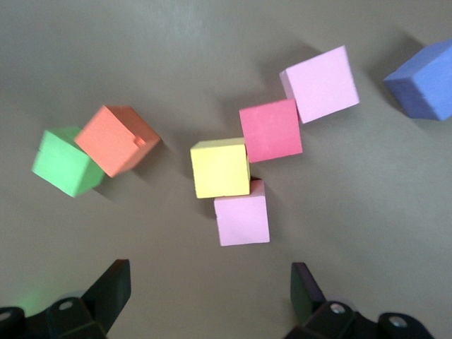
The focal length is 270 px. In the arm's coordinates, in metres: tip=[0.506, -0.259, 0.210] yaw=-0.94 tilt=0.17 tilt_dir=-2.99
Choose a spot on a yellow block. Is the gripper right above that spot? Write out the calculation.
Yellow block: at (220, 164)
Spot straight below the gripper: (229, 193)
Gap right in the picture ≈ -0.009 m
Gap up in the picture ≈ 0.035 m
Picture right, in the arm's axes = (cos(yaw), sin(yaw)) = (cos(-0.94), sin(-0.94)) = (0.590, -0.808)
Picture up, in the arm's axes = (-sin(yaw), cos(yaw)) = (0.808, 0.590)
Move = gap right × picture right + gap up × picture up = -0.009 × (0.590, -0.808) + 0.035 × (0.808, 0.590) = (0.023, 0.028) m
Goal = tip + move = (0.506, -0.259) + (0.023, 0.028) = (0.529, -0.231) m
Length of the move = √(0.023² + 0.028²) = 0.036 m
Lined up (within 0.02 m)? 0.036 ≥ 0.02, so no
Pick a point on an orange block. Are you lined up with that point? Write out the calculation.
Orange block: at (116, 138)
Spot straight below the gripper: (229, 193)
Gap right in the picture ≈ -0.126 m
Gap up in the picture ≈ 0.068 m
Picture right, in the arm's axes = (cos(yaw), sin(yaw)) = (cos(-0.94), sin(-0.94)) = (0.590, -0.808)
Picture up, in the arm's axes = (-sin(yaw), cos(yaw)) = (0.808, 0.590)
Move = gap right × picture right + gap up × picture up = -0.126 × (0.590, -0.808) + 0.068 × (0.808, 0.590) = (-0.019, 0.142) m
Goal = tip + move = (0.506, -0.259) + (-0.019, 0.142) = (0.487, -0.117) m
Length of the move = √((-0.019)² + 0.142²) = 0.143 m
Lined up (within 0.02 m)? 0.143 ≥ 0.02, so no
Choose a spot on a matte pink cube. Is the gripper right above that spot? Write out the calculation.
Matte pink cube: at (270, 125)
Spot straight below the gripper: (229, 193)
Gap right in the picture ≈ 0.047 m
Gap up in the picture ≈ 0.077 m
Picture right, in the arm's axes = (cos(yaw), sin(yaw)) = (cos(-0.94), sin(-0.94)) = (0.590, -0.808)
Picture up, in the arm's axes = (-sin(yaw), cos(yaw)) = (0.808, 0.590)
Move = gap right × picture right + gap up × picture up = 0.047 × (0.590, -0.808) + 0.077 × (0.808, 0.590) = (0.090, 0.007) m
Goal = tip + move = (0.506, -0.259) + (0.090, 0.007) = (0.596, -0.252) m
Length of the move = √(0.090² + 0.007²) = 0.090 m
Lined up (within 0.02 m)? 0.090 ≥ 0.02, so no
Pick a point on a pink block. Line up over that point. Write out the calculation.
Pink block: at (320, 84)
Spot straight below the gripper: (229, 193)
Gap right in the picture ≈ 0.097 m
Gap up in the picture ≈ 0.119 m
Picture right, in the arm's axes = (cos(yaw), sin(yaw)) = (cos(-0.94), sin(-0.94)) = (0.590, -0.808)
Picture up, in the arm's axes = (-sin(yaw), cos(yaw)) = (0.808, 0.590)
Move = gap right × picture right + gap up × picture up = 0.097 × (0.590, -0.808) + 0.119 × (0.808, 0.590) = (0.153, -0.008) m
Goal = tip + move = (0.506, -0.259) + (0.153, -0.008) = (0.659, -0.267) m
Length of the move = √(0.153² + (-0.008)²) = 0.153 m
Lined up before moving (within 0.02 m)? 0.153 ≥ 0.02, so no
